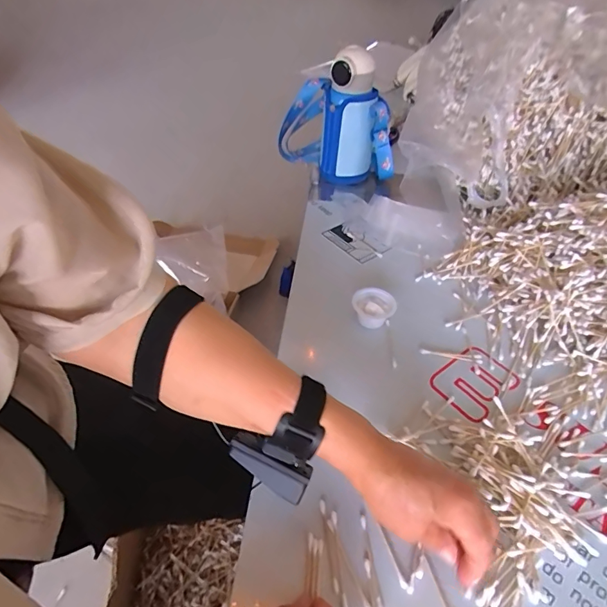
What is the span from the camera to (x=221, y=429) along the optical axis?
1.192ft

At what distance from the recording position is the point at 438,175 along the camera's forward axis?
2.352 feet

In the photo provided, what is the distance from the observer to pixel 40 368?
1.132 feet

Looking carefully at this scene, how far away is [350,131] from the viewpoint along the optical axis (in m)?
0.727

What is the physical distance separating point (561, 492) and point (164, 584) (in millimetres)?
595

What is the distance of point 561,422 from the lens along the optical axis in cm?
44.6

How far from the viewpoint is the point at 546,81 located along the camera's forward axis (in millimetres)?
633

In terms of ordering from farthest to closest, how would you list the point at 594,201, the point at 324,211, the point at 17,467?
the point at 324,211 > the point at 594,201 > the point at 17,467

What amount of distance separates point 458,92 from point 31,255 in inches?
27.85

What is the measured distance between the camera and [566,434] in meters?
0.433

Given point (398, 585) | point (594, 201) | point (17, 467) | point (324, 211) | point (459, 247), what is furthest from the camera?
point (324, 211)

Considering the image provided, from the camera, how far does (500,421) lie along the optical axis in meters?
0.441

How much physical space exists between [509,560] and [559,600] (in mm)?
43

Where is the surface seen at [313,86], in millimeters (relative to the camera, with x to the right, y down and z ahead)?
(18, -392, 767)

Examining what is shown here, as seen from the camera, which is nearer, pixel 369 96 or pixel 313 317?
pixel 313 317

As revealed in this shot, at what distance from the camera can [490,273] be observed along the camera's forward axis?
23.07 inches

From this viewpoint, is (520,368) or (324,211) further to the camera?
(324,211)

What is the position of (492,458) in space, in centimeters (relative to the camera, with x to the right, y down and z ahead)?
(17.8, 14.6, 39.9)

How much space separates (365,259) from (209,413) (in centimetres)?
38.1

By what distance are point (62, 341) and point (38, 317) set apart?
2.9 centimetres

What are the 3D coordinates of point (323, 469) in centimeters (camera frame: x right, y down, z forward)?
(1.9, 15.5, 39.5)

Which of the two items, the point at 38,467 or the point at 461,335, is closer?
the point at 38,467

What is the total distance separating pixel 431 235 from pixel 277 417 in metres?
0.436
